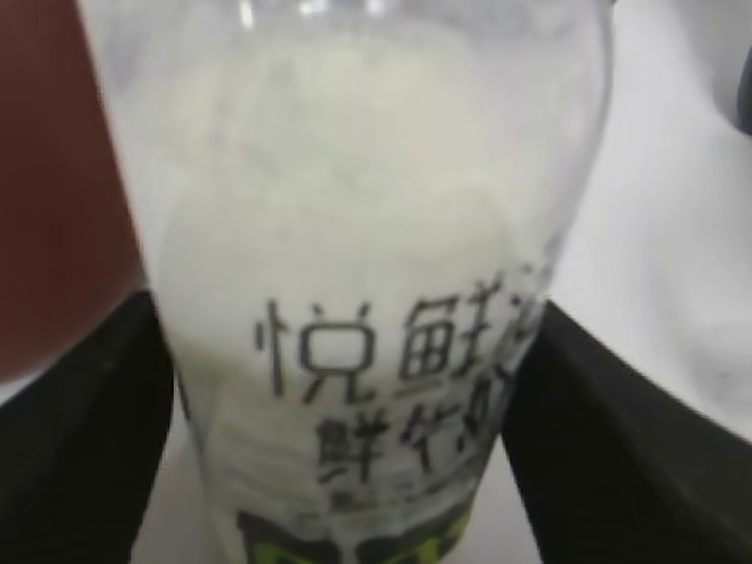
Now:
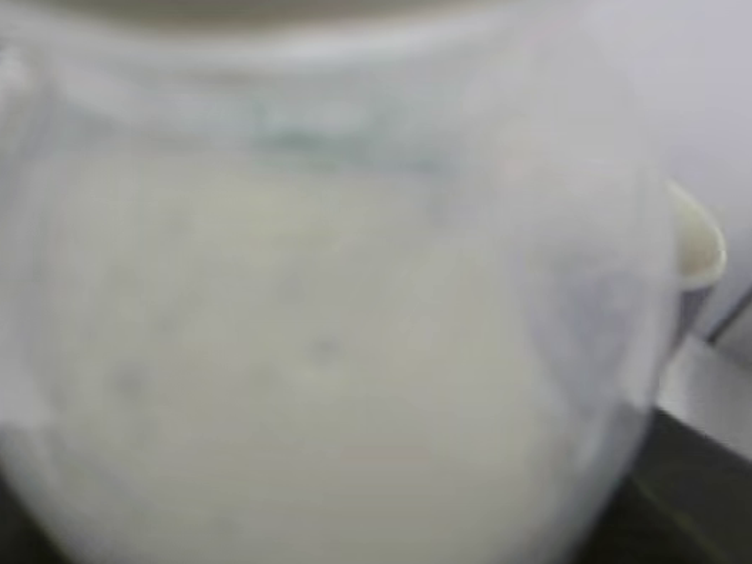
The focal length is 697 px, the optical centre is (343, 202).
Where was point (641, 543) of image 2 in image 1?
on the gripper
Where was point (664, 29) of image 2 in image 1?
out of view
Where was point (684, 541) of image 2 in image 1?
on the gripper
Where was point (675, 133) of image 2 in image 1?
out of view
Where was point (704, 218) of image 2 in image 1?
out of view
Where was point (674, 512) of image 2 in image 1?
on the gripper
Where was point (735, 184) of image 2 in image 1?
out of view
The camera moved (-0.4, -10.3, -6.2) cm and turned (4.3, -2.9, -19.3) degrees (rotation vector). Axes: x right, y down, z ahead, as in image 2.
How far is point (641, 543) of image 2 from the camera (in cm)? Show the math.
Match in image 1: it moves with the camera, so can't triangulate
Depth: about 6.9 cm
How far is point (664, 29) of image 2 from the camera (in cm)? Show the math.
Match in image 1: out of view, so can't triangulate
Depth: about 31.4 cm
